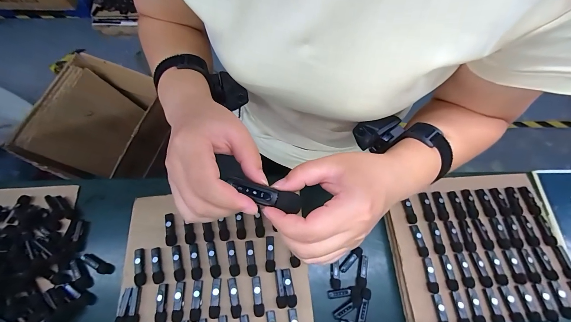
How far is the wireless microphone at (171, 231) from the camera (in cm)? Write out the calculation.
Edge pixels: (170, 213), (171, 246)
Physical size parallel to the image plane ≈ 6.6 cm
Apparent size = √((171 - 170)² + (246 - 213)²) = 33 px
Focal length ≈ 250 px
Depth = focal length · physical size / apparent size = 250 · 6.6 / 33 = 50.0 cm
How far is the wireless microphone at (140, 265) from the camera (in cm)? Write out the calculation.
Edge pixels: (139, 248), (140, 286)
Physical size parallel to the image plane ≈ 7.1 cm
Apparent size = √((140 - 139)² + (286 - 248)²) = 38 px
Depth = focal length · physical size / apparent size = 250 · 7.1 / 38 = 46.7 cm
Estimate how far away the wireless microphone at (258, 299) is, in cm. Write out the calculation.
Edge pixels: (257, 276), (259, 317)
Physical size parallel to the image plane ≈ 7.5 cm
Apparent size = √((259 - 257)² + (317 - 276)²) = 41 px
Depth = focal length · physical size / apparent size = 250 · 7.5 / 41 = 45.7 cm
